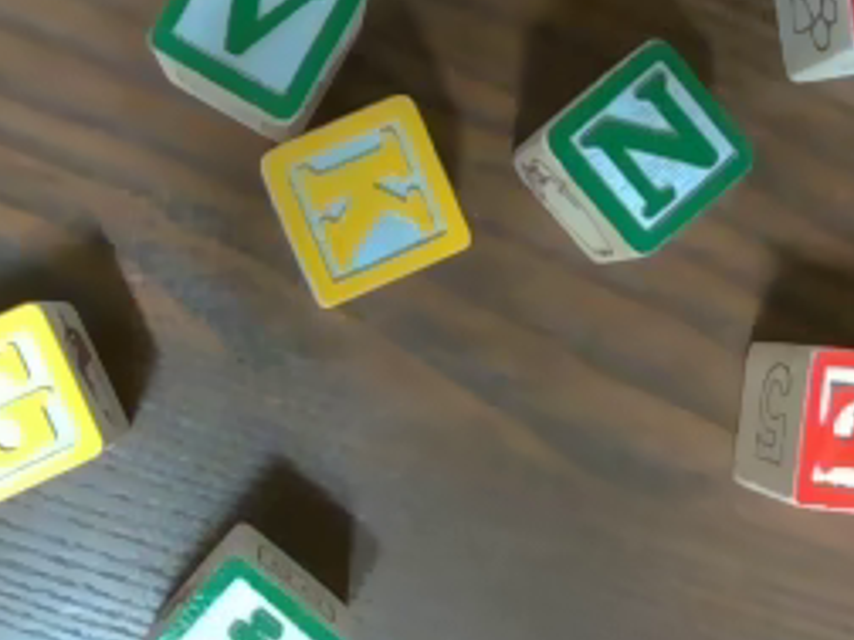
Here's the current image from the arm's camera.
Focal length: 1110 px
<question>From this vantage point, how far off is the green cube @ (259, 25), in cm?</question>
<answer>19.6 cm.</answer>
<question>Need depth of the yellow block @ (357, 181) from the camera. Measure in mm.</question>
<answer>198 mm.</answer>
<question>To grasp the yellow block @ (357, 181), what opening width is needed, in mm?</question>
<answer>30 mm.</answer>
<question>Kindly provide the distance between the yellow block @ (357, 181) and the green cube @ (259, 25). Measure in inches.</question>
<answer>1.3 in.</answer>
